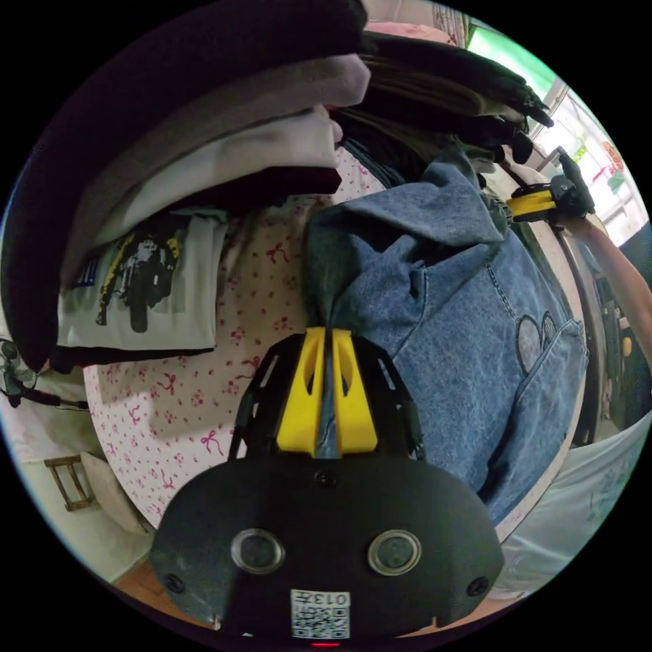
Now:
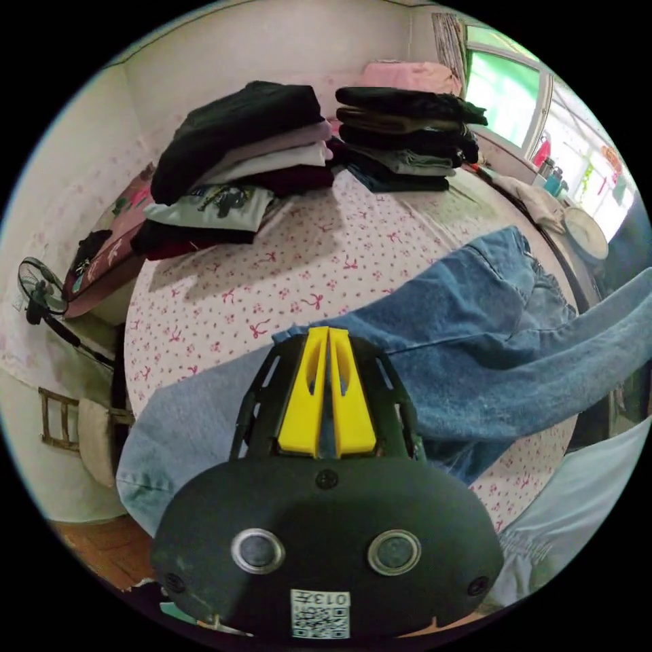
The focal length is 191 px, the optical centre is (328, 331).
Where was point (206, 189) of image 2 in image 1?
[99, 263]
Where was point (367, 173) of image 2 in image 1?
[384, 162]
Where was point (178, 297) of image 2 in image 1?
[141, 428]
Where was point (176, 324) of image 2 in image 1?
[159, 470]
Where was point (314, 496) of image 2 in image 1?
on the gripper
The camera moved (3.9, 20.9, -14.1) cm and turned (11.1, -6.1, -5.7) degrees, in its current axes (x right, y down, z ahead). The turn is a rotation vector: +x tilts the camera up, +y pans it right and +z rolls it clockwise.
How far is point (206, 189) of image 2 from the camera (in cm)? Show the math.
Same point in image 1: (99, 263)
Lens distortion: too large to triangulate
Depth by eye: about 26.2 cm
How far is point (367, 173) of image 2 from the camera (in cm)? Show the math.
Same point in image 1: (384, 162)
Lens distortion: too large to triangulate
Depth by eye: about 41.4 cm
